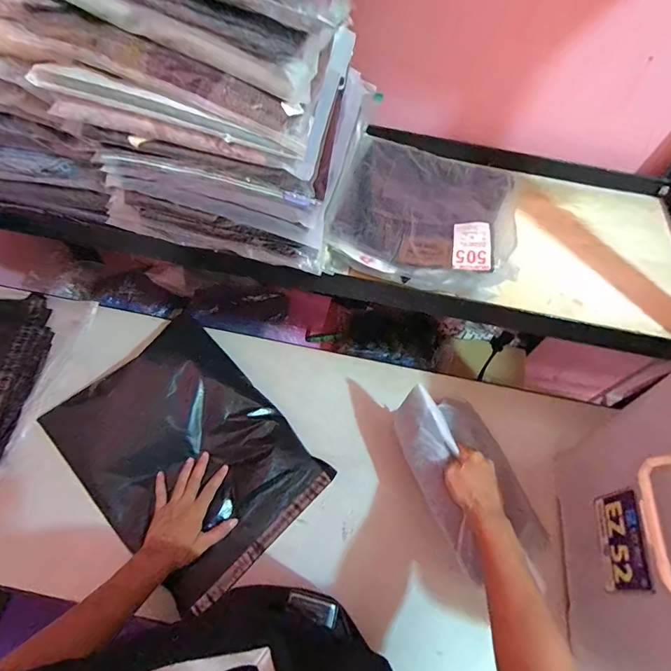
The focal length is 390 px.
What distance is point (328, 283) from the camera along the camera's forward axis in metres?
1.28

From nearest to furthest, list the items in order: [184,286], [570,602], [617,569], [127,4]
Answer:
[127,4] → [617,569] → [570,602] → [184,286]

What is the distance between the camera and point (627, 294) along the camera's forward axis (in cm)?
66.0

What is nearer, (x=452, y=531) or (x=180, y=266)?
(x=452, y=531)

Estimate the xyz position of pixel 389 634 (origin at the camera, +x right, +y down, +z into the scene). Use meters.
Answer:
(0.075, 0.412, 0.543)

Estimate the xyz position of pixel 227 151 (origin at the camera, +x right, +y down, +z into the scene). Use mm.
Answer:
(-119, -202, 434)

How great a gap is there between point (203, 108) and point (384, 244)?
0.981 feet

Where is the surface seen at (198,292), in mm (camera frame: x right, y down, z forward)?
(-420, -132, 1211)

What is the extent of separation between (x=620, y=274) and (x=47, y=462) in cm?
99.2

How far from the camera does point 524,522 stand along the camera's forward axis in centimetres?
56.4

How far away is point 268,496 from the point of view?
0.60 m

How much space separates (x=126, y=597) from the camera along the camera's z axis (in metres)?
0.46

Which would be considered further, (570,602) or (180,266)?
(180,266)

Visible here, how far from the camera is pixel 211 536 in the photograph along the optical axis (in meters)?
0.56

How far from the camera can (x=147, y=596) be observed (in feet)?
1.58

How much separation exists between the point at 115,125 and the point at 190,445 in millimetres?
451

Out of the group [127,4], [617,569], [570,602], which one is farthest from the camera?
[570,602]

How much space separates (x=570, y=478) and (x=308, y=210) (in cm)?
57.3

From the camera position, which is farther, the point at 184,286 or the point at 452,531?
the point at 184,286

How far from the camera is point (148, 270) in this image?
123.8 centimetres

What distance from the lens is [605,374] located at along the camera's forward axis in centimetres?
136.1

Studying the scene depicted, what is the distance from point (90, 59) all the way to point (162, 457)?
1.705ft

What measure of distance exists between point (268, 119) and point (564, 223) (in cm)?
59.7
